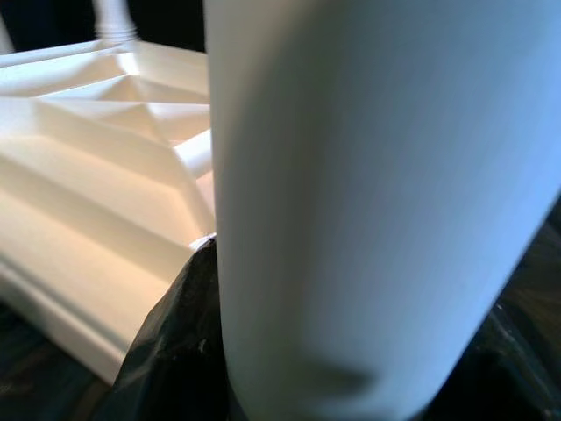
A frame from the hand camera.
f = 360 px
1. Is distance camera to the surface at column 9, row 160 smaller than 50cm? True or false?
True
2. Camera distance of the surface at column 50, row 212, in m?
0.188
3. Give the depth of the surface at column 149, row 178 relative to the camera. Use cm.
21.1
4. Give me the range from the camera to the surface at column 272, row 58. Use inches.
1.5
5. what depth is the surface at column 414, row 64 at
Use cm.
3.5
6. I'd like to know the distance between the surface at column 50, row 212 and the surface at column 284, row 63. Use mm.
196
